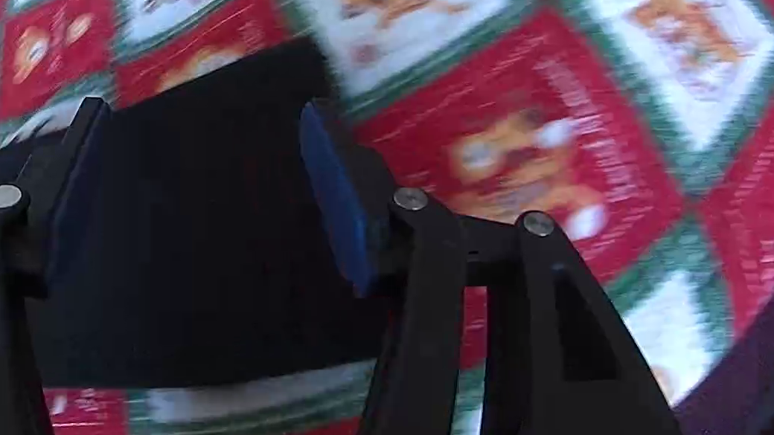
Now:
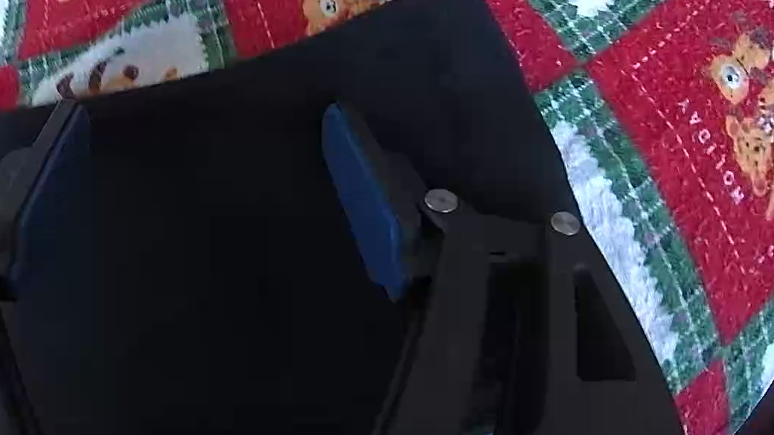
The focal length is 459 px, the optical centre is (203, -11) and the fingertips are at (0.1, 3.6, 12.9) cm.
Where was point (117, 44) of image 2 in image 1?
[51, 113]
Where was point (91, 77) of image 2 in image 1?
[30, 136]
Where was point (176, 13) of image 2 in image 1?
[87, 90]
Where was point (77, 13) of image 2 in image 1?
[29, 89]
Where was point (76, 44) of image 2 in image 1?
[27, 112]
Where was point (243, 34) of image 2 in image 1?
[124, 106]
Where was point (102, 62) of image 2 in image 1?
[39, 126]
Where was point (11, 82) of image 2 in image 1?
out of view
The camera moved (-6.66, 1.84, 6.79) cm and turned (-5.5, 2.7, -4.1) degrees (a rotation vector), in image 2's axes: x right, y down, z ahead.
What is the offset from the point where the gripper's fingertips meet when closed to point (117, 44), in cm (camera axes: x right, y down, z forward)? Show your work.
Match in image 1: (51, 113)
Lens distortion: too large to triangulate
Estimated depth: about 17.3 cm
Right of the camera = (x - centre x) * depth / focal length = (117 - 203) * 17.3 / 459 = -3.2 cm
Down from the camera = (y - centre y) * depth / focal length = (44 - (-11)) * 17.3 / 459 = 2.1 cm
Offset = (right, down, depth) - fingertips = (-3.2, 2.1, 17.3) - (0.1, 3.6, 12.9) = (-3.3, -1.5, 4.4) cm
Is that point where the fingertips would close? no
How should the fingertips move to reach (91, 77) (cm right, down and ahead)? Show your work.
Match in image 1: (30, 136)
Lens distortion: too large to triangulate
Estimated depth: about 16.8 cm
Right of the camera: about -4.2 cm
Down from the camera: about 3.4 cm
Offset = (right, down, depth) - fingertips = (-4.2, 3.4, 16.8) - (0.1, 3.6, 12.9) = (-4.3, -0.2, 3.9) cm
Is that point where the fingertips would close? no
